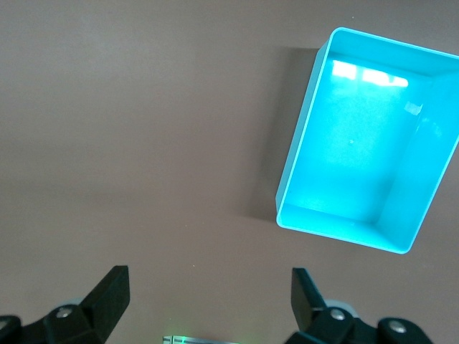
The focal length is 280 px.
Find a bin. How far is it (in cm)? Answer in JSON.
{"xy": [337, 231], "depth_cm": 49.7}
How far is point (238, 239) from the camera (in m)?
0.59
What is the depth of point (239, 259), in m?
0.60
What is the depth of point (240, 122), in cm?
53.0
